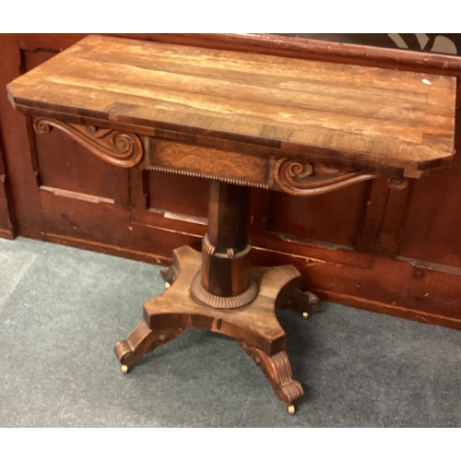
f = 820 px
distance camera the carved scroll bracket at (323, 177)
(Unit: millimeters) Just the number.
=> 1620
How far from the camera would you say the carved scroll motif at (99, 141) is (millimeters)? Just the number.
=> 1699
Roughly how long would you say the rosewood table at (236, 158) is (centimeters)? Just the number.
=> 91
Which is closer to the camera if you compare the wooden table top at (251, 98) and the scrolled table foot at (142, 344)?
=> wooden table top
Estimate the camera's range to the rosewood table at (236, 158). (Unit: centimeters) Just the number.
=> 164
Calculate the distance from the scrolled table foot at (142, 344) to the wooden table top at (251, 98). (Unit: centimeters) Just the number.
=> 71
